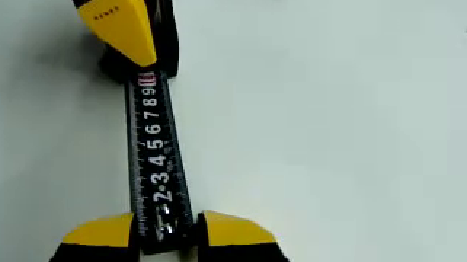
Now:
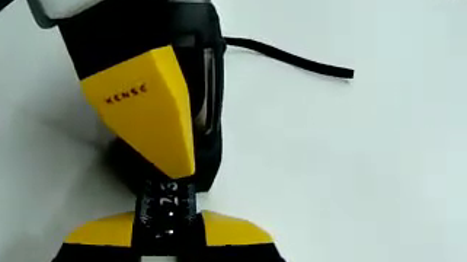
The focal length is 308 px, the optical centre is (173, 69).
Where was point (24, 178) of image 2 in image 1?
[37, 91]
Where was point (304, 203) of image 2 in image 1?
[250, 76]
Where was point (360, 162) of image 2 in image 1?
[294, 48]
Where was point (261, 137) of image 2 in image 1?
[213, 36]
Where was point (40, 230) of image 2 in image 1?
[57, 122]
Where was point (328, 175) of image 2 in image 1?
[268, 57]
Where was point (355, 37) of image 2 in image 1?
out of view
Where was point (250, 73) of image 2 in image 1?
out of view
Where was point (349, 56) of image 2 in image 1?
out of view
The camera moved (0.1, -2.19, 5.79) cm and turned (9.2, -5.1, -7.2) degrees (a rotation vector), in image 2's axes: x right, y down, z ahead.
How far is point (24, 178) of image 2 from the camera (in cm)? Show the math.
Same point in image 1: (37, 91)
Lens distortion: too large to triangulate
Depth by eye ≈ 14.5 cm
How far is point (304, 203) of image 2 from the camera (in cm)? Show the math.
Same point in image 1: (250, 76)
Lens distortion: too large to triangulate
Depth by eye ≈ 12.9 cm
